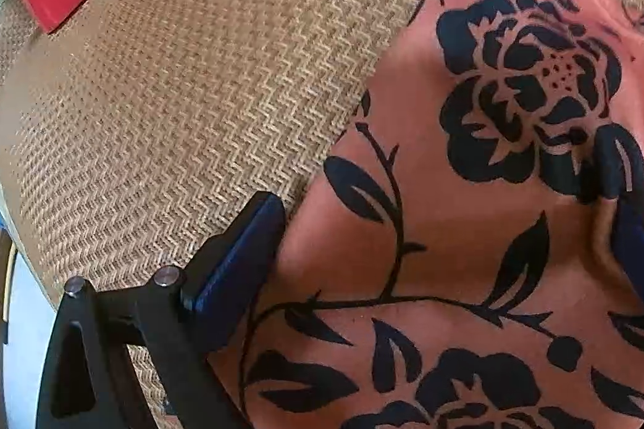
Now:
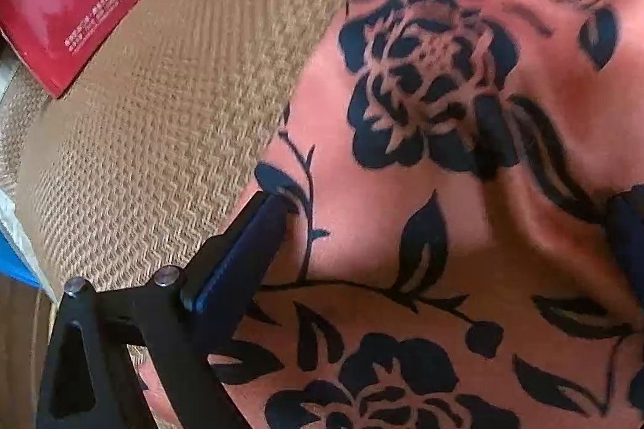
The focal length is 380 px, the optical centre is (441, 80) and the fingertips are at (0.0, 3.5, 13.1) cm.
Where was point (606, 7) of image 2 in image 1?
out of view
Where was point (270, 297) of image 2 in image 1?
[344, 313]
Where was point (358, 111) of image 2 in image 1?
[455, 115]
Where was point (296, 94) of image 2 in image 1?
[372, 81]
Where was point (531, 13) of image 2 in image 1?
[619, 37]
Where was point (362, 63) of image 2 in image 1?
[470, 65]
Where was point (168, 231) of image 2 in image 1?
[189, 215]
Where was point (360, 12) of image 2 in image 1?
[456, 4]
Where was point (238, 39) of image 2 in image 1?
[282, 2]
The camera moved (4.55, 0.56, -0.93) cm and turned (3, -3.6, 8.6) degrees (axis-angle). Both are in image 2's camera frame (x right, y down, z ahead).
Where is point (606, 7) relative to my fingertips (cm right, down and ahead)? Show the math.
Same point in image 1: out of view, so can't triangulate
Estimated depth ≈ 14.1 cm
Right of the camera ≈ 6.6 cm
Down from the camera ≈ -3.0 cm
Offset = (right, down, depth) - fingertips = (6.6, -3.0, 14.1) - (0.0, 3.5, 13.1) = (6.6, -6.5, 1.0) cm
Between the fingers? no
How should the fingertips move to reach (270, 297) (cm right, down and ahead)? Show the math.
Same point in image 1: (344, 313)
Lens distortion: too large to triangulate
Estimated depth ≈ 10.7 cm
Right of the camera ≈ -6.0 cm
Down from the camera ≈ 7.6 cm
Offset = (right, down, depth) - fingertips = (-6.0, 7.6, 10.7) - (0.0, 3.5, 13.1) = (-6.0, 4.1, -2.4) cm
Between the fingers? no
